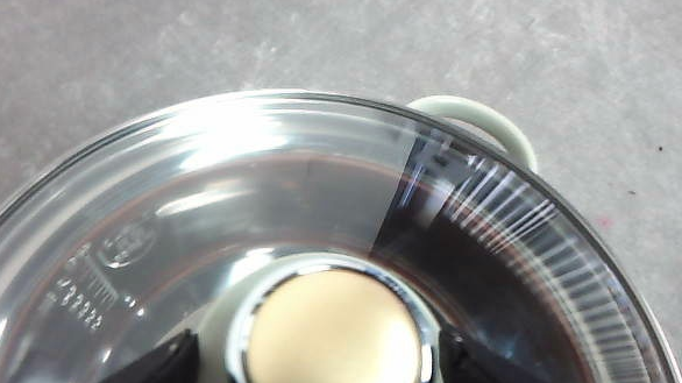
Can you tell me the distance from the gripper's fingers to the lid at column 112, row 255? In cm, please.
11.6

